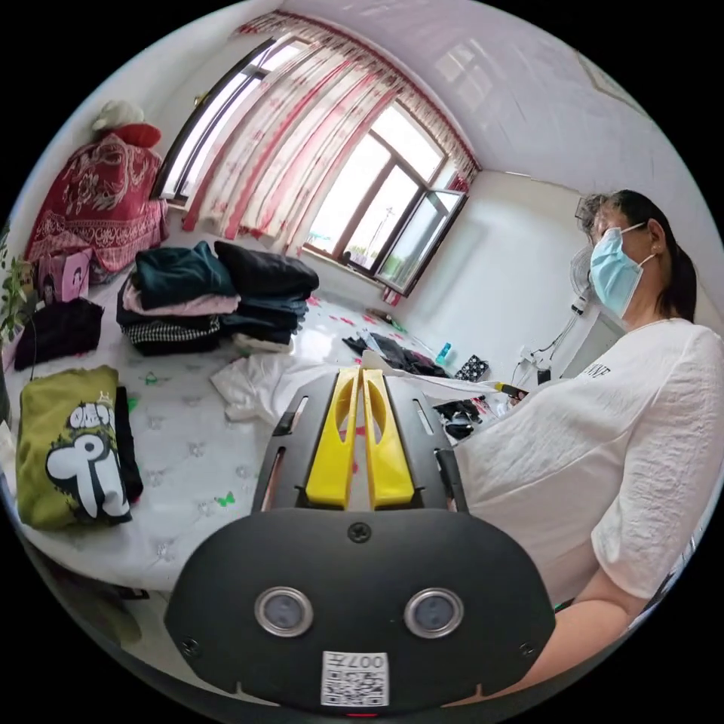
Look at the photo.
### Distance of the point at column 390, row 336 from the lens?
105.7 in

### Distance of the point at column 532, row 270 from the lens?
79.0 in

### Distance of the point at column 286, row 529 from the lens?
1.8 in

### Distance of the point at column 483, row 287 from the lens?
98.8 in

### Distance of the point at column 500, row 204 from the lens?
85.9 in

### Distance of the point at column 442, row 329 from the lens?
116.9 in

